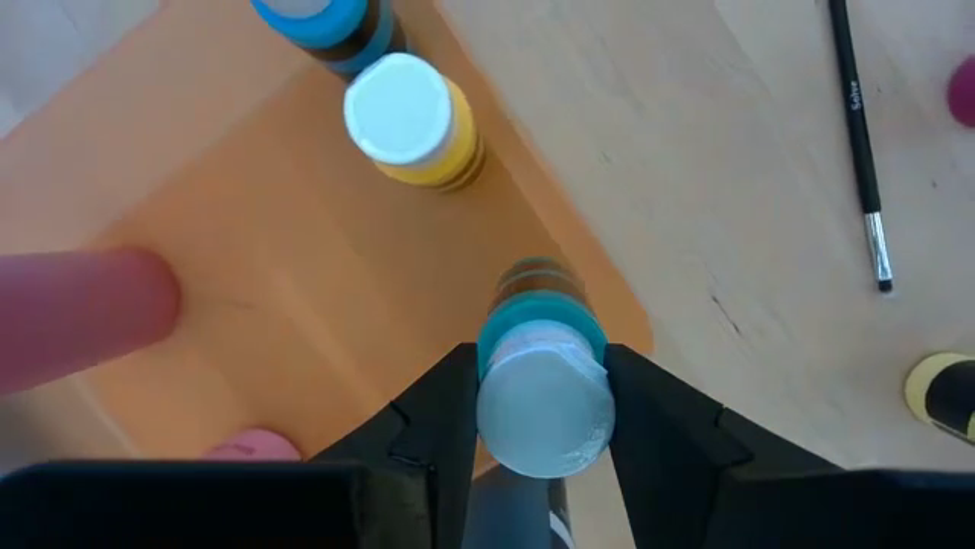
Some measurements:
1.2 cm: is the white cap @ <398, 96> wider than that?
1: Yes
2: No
1
